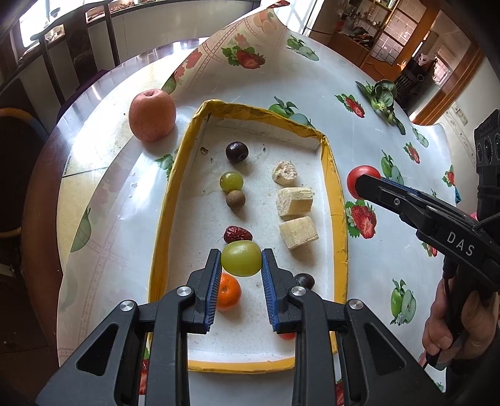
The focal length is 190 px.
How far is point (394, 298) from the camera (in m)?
0.203
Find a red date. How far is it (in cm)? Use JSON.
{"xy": [237, 234], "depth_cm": 19.1}
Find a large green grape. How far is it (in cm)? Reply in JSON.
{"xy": [241, 258], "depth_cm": 11.3}
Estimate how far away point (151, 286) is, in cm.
13.1
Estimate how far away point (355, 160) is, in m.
0.299
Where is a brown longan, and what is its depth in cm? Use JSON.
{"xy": [235, 199], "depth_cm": 20.5}
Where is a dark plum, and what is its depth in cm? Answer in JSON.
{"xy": [237, 152], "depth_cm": 22.8}
